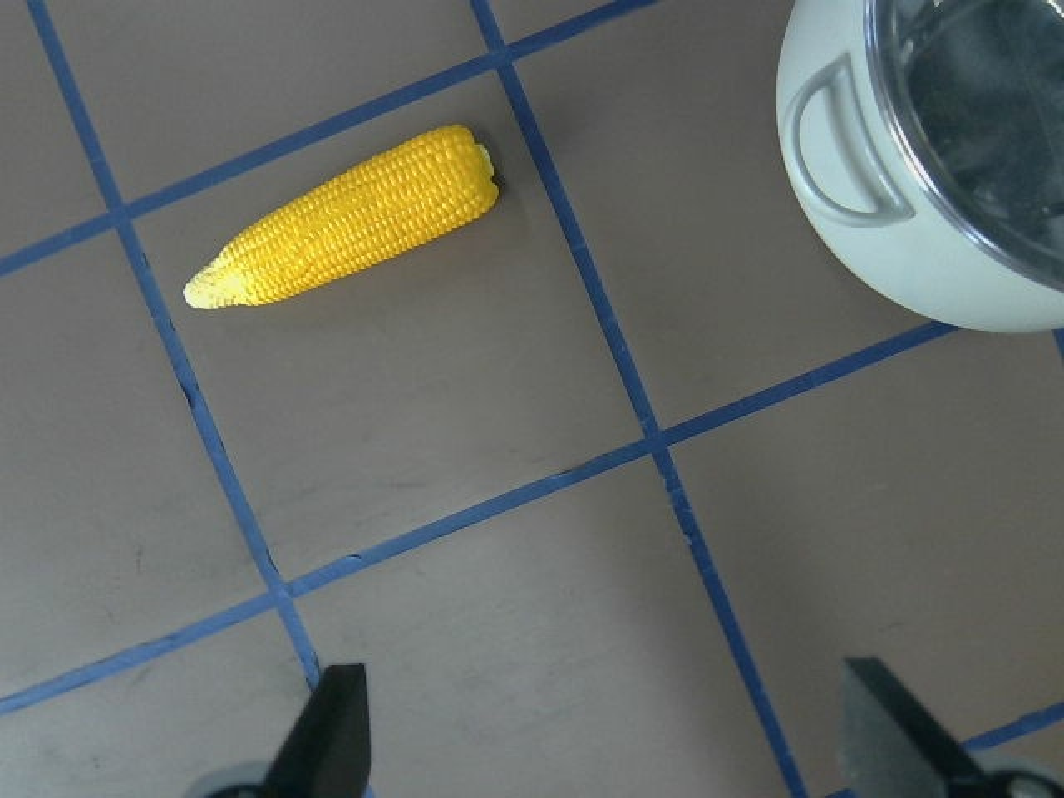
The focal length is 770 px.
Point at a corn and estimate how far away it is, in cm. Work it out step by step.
Pixel: (426, 187)
Endpoints: (186, 301), (488, 157)
Apparent span = sqrt((488 - 186)^2 + (301 - 157)^2) = 335 px
Real span ≈ 18.2 cm
Distance from the camera = focal length * real span / apparent span = 770 * 18.2 / 335 = 41.8 cm
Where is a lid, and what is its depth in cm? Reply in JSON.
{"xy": [966, 70], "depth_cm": 38.6}
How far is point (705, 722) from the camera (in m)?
0.453
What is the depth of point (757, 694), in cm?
45.1
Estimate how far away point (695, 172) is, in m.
0.439
